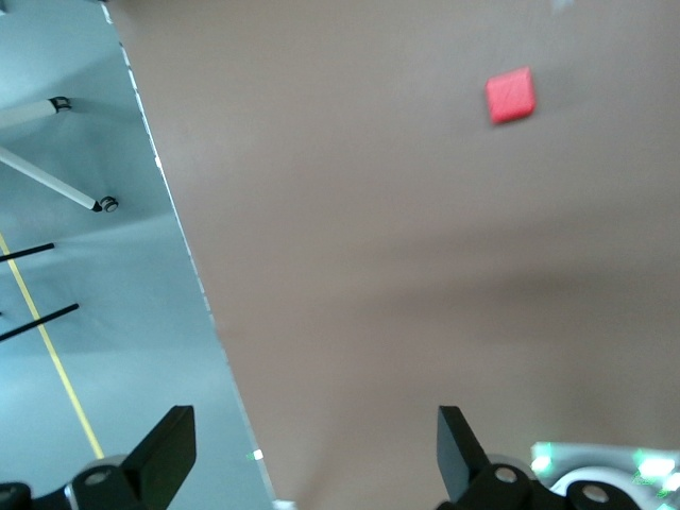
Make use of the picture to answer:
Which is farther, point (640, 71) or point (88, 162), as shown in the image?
point (88, 162)

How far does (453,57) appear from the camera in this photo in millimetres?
538

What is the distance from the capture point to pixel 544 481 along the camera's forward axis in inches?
26.84

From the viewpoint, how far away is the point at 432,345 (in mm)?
678

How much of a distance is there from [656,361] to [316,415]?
574 mm

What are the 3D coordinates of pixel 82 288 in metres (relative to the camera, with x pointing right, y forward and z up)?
(-1.659, 2.595, -0.184)

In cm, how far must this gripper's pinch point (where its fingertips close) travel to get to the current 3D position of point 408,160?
49.4

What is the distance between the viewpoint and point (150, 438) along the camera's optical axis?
0.408 ft

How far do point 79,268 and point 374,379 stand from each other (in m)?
2.489

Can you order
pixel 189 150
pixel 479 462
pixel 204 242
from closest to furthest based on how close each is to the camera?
pixel 479 462 < pixel 189 150 < pixel 204 242

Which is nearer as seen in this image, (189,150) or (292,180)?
(292,180)

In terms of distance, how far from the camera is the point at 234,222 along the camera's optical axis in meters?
0.743

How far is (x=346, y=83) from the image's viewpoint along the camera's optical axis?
0.596 metres

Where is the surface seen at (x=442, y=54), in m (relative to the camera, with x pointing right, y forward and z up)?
(0.131, 0.541, 0.271)

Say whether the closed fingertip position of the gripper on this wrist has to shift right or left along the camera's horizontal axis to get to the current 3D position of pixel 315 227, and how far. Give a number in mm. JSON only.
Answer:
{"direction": "left", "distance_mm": 37}

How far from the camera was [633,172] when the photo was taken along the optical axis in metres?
0.506

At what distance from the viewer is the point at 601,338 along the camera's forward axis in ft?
1.903

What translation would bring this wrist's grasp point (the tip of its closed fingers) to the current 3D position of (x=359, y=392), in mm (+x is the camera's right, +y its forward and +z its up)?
(40, 595, -183)

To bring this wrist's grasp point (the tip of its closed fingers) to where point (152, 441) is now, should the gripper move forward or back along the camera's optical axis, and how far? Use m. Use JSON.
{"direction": "back", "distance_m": 0.042}

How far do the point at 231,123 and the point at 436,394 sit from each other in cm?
57.4

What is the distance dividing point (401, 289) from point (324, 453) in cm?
41.0

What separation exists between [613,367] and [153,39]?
88.6 cm

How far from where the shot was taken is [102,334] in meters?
2.658

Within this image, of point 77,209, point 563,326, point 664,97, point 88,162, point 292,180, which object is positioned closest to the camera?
point 664,97

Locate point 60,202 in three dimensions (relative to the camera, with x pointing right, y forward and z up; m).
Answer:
(-1.688, 2.430, 0.341)

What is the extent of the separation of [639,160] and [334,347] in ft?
1.754

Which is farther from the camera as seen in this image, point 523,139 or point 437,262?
point 437,262
